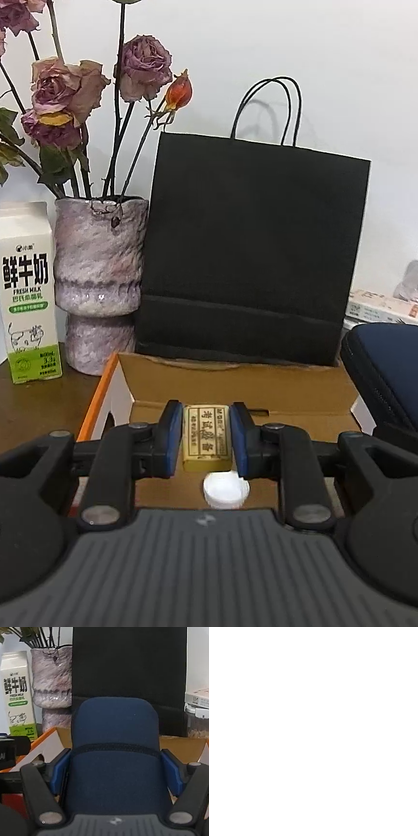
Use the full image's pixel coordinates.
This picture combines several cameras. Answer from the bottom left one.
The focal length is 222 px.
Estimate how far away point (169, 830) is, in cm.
5.0
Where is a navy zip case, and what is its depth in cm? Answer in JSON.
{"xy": [115, 754], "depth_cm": 12.3}
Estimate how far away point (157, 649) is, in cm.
41.2
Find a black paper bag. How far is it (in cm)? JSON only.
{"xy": [130, 665], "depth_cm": 44.3}
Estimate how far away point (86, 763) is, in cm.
11.8
